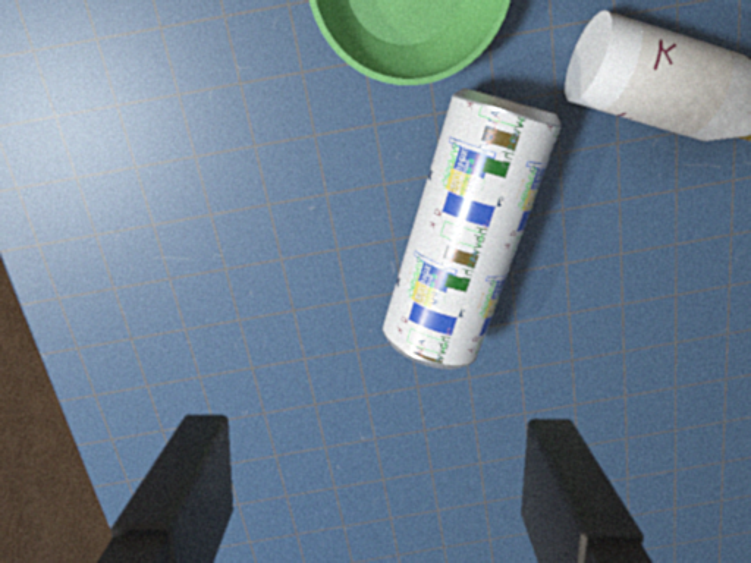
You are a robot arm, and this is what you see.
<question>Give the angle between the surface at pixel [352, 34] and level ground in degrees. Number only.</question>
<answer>48</answer>
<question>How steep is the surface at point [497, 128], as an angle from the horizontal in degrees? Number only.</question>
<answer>17</answer>
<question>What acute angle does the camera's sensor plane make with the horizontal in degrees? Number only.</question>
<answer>21</answer>
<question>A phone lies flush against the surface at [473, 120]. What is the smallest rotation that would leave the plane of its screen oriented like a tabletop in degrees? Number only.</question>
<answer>44</answer>
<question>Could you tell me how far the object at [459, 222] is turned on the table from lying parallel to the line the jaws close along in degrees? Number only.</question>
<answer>75</answer>
